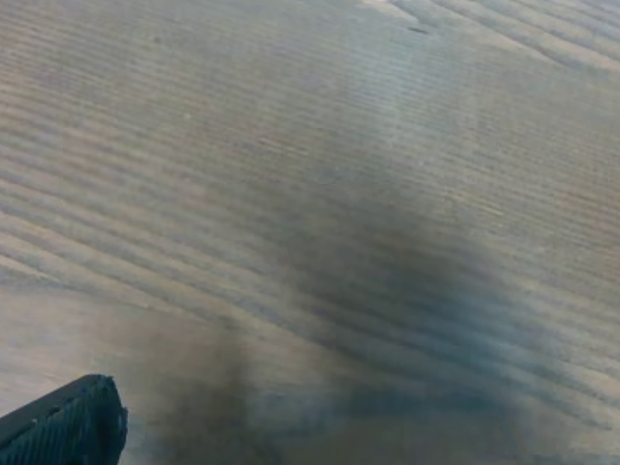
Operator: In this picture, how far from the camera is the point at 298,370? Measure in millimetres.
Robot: 189 mm
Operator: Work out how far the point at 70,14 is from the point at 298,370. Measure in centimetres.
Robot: 19.4 cm
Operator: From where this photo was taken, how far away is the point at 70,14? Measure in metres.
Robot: 0.266 m
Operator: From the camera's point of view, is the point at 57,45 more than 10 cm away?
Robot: yes
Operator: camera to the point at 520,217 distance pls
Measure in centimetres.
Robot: 22.1 cm
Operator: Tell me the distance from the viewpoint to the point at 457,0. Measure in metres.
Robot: 0.287 m
